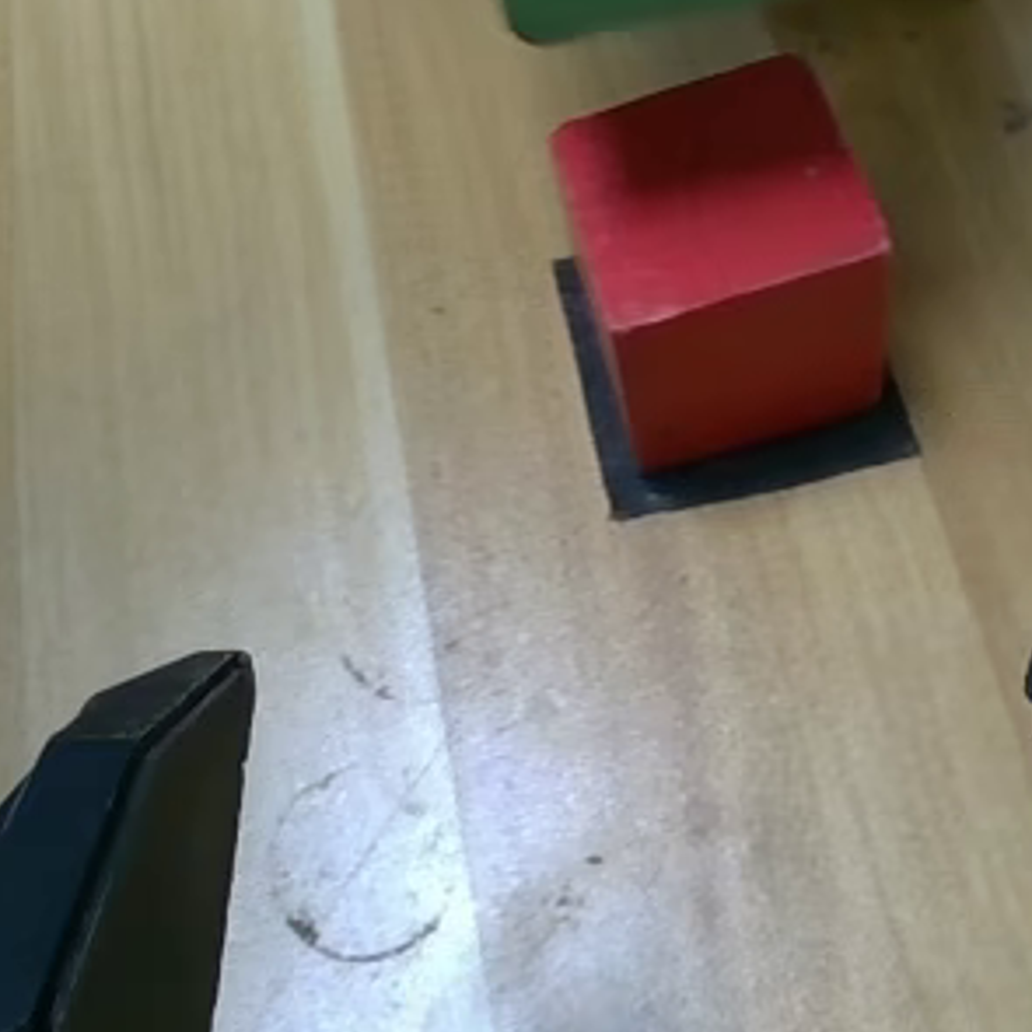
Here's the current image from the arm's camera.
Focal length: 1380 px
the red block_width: 40 mm
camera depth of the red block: 188 mm
